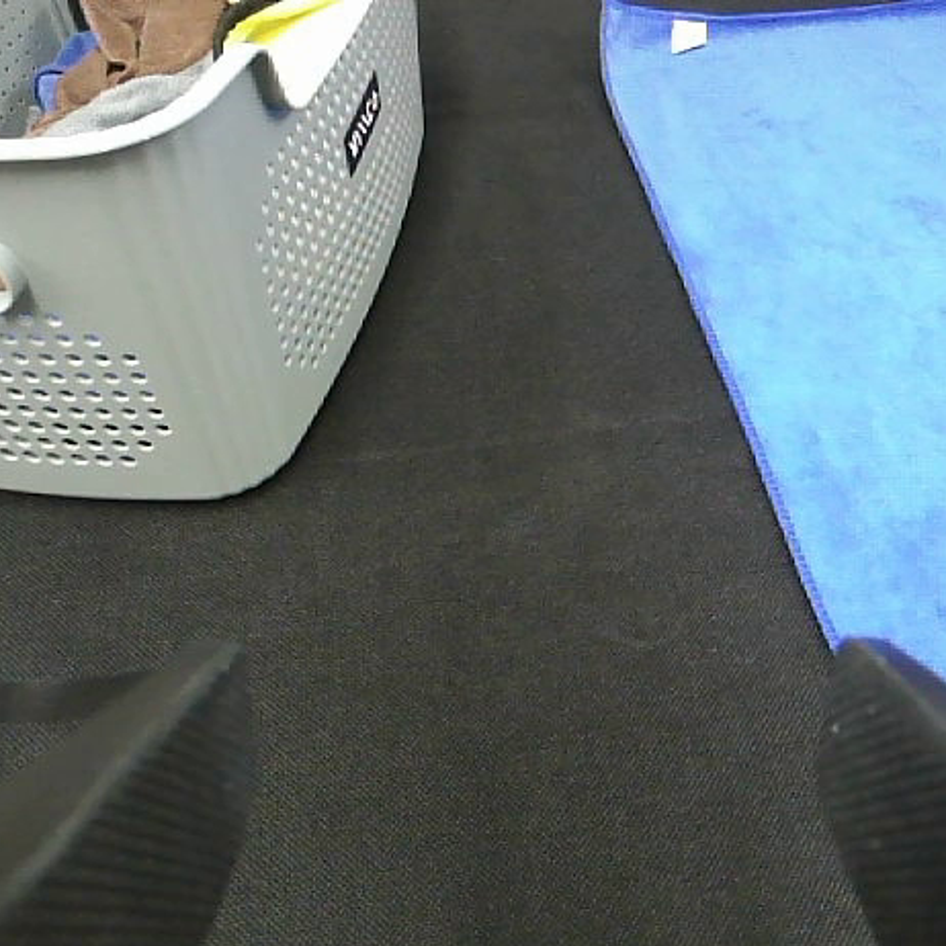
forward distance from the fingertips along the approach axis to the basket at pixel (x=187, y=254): 24.5 cm
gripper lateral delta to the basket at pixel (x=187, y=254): 11.5 cm to the left
